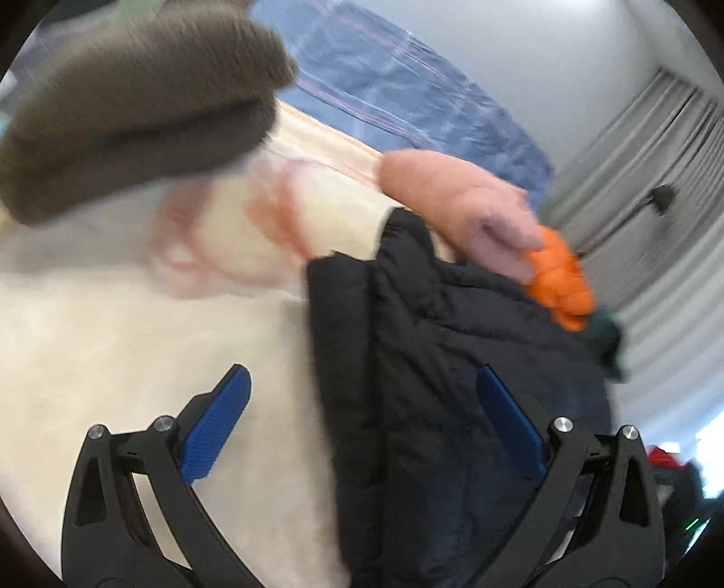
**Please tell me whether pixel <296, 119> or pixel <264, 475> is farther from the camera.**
Pixel <296, 119>.

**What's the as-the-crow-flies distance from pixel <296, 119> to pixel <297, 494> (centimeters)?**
62.6 centimetres.

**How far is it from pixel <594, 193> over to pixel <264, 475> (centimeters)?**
187.7 centimetres.

